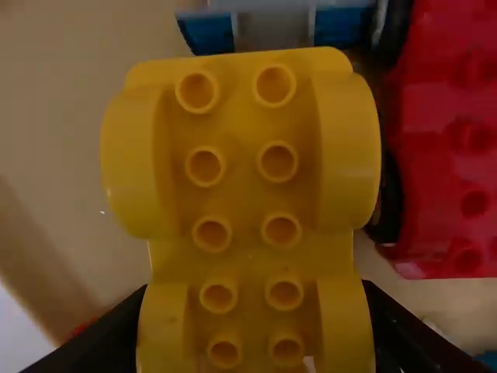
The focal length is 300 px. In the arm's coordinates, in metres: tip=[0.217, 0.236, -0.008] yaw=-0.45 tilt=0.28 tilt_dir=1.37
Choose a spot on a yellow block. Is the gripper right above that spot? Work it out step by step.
Yellow block: at (241, 158)
Going straight down, the gripper lands at: (256, 299)
Error right in the image ~ -0.002 m
Error up in the image ~ 0.046 m
Image right, in the arm's axes = (cos(yaw), sin(yaw)) = (cos(-0.45), sin(-0.45)) = (0.900, -0.435)
Image up, in the arm's axes = (-sin(yaw), cos(yaw)) = (0.435, 0.900)
Move = error right * image right + error up * image up = -0.002 * (0.900, -0.435) + 0.046 * (0.435, 0.900) = (0.018, 0.042) m
Target = tip + move = (0.217, 0.236) + (0.018, 0.042) = (0.235, 0.278) m
Length of the move = sqrt(0.018**2 + 0.042**2) = 0.046 m
Lined up (within 0.02 m)? 0.046 >= 0.02, so no
